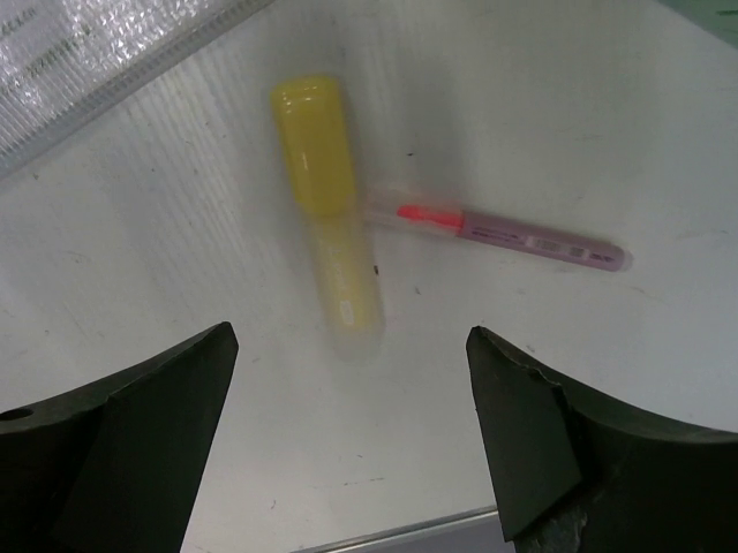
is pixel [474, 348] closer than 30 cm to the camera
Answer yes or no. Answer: Yes
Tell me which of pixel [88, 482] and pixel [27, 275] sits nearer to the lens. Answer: pixel [88, 482]
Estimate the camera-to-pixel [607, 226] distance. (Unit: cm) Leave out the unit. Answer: 19
